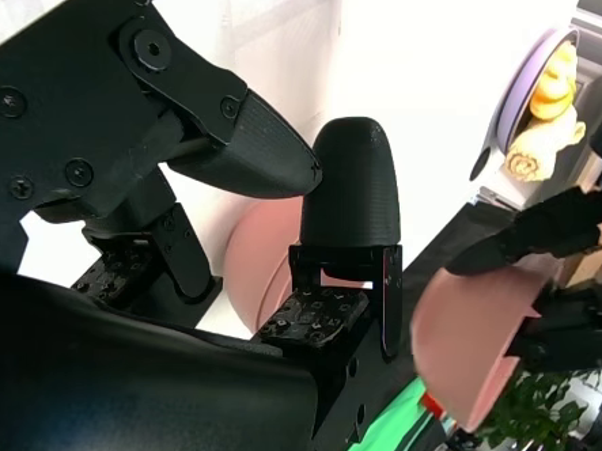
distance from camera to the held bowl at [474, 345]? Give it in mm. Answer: 289
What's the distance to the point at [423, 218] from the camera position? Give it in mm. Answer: 728
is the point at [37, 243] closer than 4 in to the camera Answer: nope
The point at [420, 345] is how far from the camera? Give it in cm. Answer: 32.2
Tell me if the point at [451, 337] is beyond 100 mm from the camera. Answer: yep
